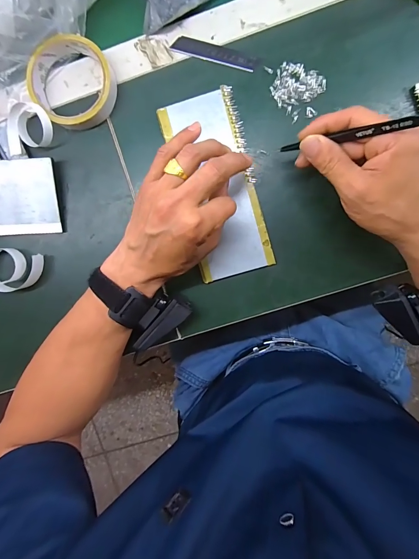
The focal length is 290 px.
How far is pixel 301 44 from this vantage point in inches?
11.29

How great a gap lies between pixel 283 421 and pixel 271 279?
0.148m

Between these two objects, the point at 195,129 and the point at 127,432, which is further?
the point at 127,432

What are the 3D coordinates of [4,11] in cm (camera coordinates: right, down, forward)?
(-20.6, -26.9, 26.1)

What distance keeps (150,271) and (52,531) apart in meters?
0.211

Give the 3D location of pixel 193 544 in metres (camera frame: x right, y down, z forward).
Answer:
(-0.011, 0.173, 0.209)

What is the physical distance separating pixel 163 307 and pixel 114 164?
0.569 ft

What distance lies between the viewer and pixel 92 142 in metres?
0.317

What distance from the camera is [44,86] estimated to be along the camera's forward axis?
0.303 metres

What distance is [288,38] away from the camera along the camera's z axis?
0.937ft

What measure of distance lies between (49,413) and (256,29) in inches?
17.85

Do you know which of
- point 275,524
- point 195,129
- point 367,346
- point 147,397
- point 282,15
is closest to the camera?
point 275,524

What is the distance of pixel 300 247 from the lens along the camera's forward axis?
32.1 cm

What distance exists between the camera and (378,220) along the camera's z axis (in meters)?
0.239

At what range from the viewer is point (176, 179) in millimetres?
233

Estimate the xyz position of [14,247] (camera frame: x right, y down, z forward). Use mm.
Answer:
(-231, -40, 337)

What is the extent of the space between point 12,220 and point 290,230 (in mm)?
317

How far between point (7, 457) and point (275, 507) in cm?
25.0

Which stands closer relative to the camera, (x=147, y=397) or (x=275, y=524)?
(x=275, y=524)

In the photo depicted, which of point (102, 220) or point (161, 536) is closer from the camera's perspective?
point (161, 536)

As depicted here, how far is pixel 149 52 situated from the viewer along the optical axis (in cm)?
29.7

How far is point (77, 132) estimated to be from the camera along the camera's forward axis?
313 millimetres

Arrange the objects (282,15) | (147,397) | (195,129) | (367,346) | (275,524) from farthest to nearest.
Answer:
(147,397)
(367,346)
(282,15)
(195,129)
(275,524)
